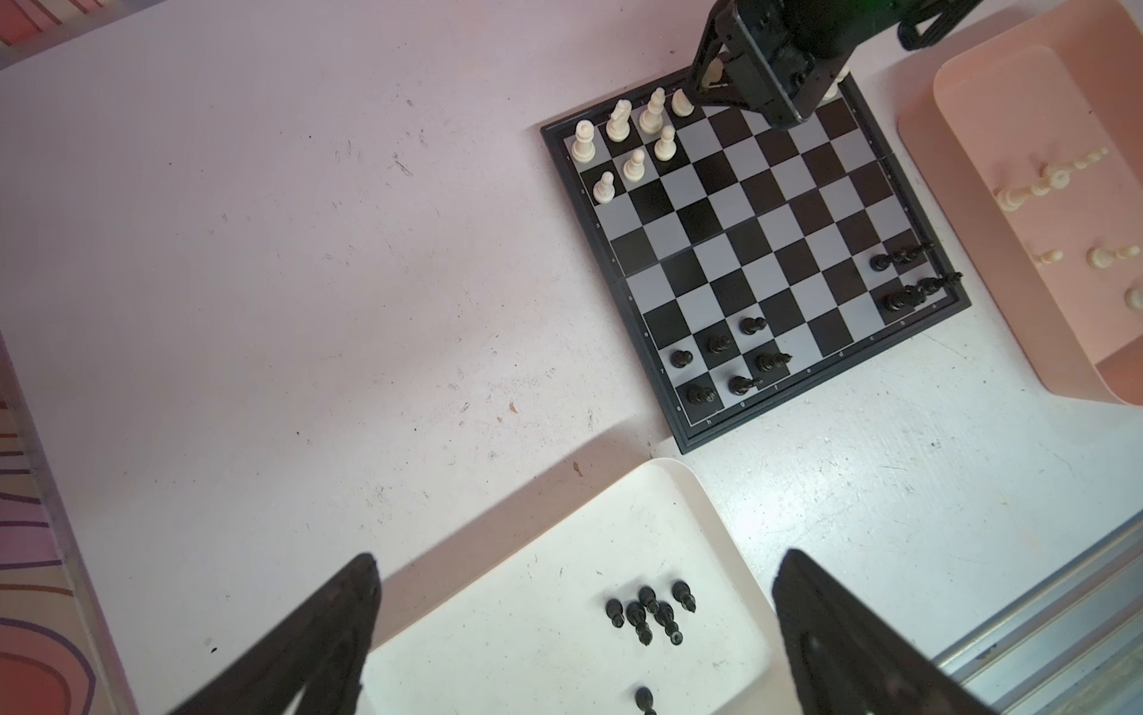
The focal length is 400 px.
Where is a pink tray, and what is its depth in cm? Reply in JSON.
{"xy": [1033, 100], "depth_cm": 34.8}
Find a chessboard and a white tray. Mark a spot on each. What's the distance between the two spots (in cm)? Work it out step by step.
Chessboard: at (748, 229), depth ≈ 30.2 cm
White tray: at (518, 646), depth ≈ 27.8 cm
Offset in the image plane ≈ 32.6 cm
Depth offset = 30.2 − 27.8 = 2.4 cm
Straight-line distance = √(offset in the image plane² + depth offset²) = √(32.6² + 2.4²) = 32.7 cm
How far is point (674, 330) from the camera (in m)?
0.291
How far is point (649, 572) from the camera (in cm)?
28.7
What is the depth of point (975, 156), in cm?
33.8
